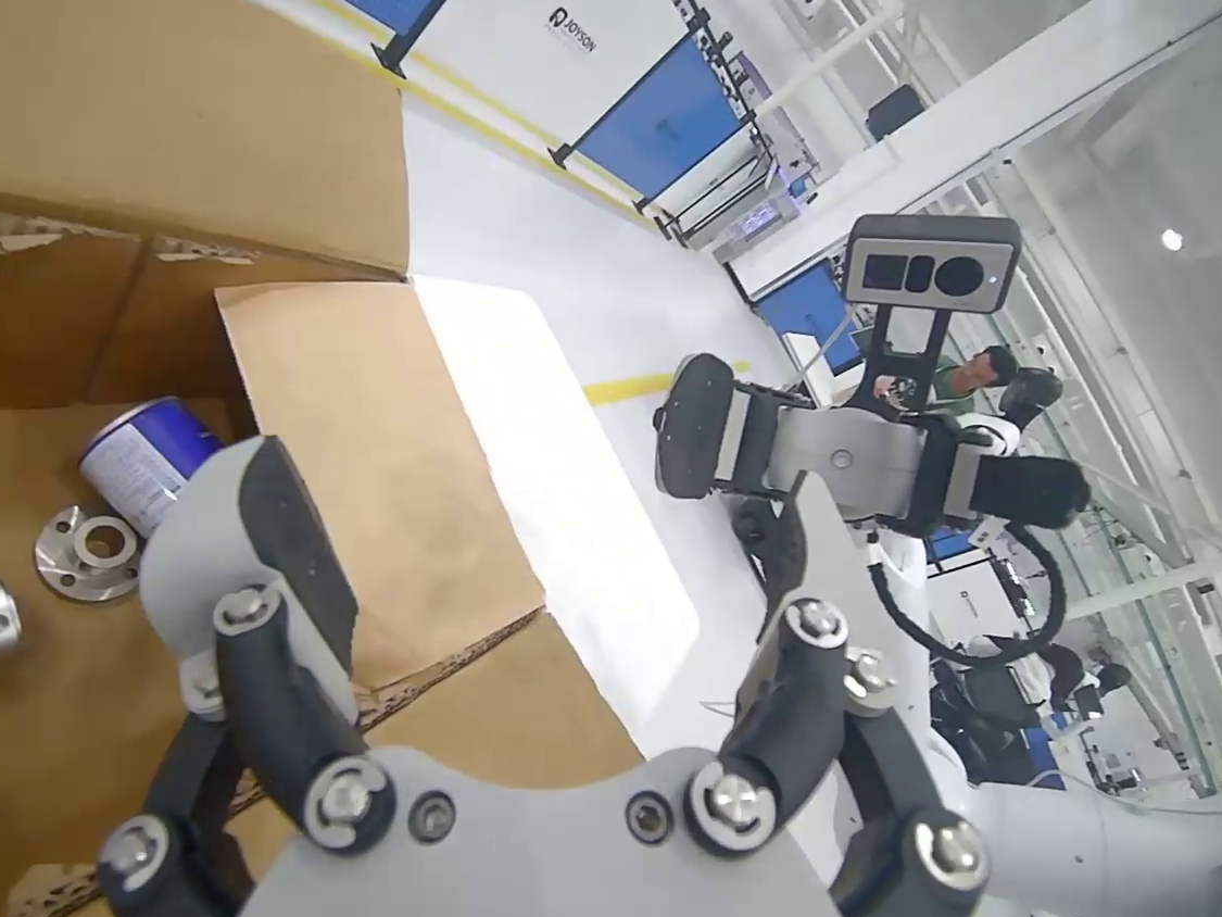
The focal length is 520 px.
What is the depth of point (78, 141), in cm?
19.5
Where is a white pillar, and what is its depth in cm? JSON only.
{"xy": [961, 139], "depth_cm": 422.7}
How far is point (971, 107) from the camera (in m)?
4.12
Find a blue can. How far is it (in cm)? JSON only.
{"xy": [151, 450], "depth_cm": 27.6}
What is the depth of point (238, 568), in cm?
7.9
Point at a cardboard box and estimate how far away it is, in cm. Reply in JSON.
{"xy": [74, 139], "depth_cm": 19.4}
